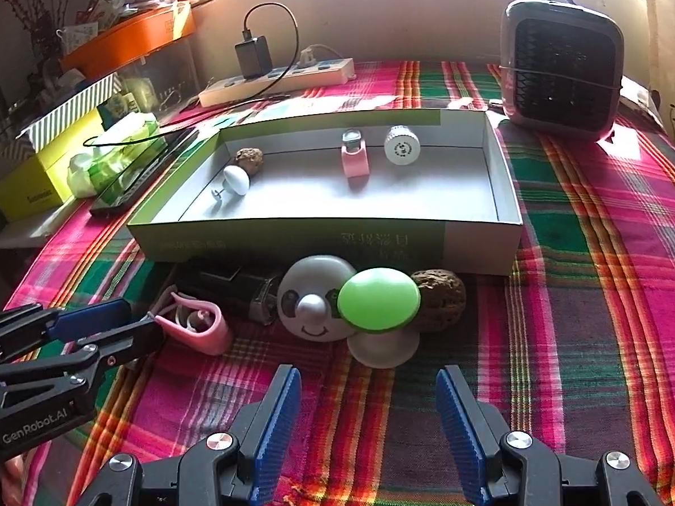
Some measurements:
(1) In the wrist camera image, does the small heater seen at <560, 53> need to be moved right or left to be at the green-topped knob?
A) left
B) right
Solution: A)
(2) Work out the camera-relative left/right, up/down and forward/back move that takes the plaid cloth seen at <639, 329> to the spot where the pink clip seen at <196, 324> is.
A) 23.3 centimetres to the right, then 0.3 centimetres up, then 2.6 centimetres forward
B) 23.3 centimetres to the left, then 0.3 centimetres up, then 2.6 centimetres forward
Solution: B)
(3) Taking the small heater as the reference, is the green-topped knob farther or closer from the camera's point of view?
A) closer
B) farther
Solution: A)
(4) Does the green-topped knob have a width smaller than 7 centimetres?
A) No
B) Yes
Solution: B)
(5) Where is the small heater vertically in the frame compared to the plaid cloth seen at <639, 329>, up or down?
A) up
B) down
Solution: A)
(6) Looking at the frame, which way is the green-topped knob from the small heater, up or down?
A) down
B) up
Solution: A)
